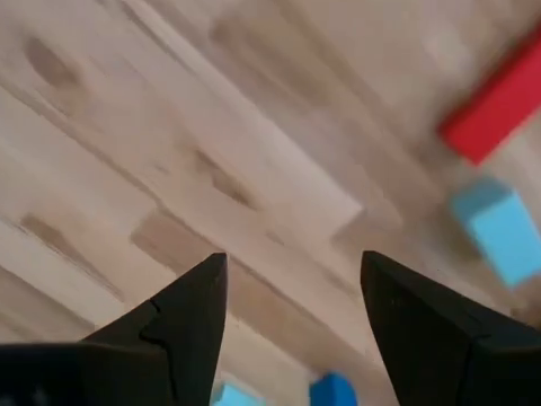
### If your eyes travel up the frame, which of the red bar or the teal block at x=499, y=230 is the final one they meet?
the red bar

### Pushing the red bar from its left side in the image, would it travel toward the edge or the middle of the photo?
the edge

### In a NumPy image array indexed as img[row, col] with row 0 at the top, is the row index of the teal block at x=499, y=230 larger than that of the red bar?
yes

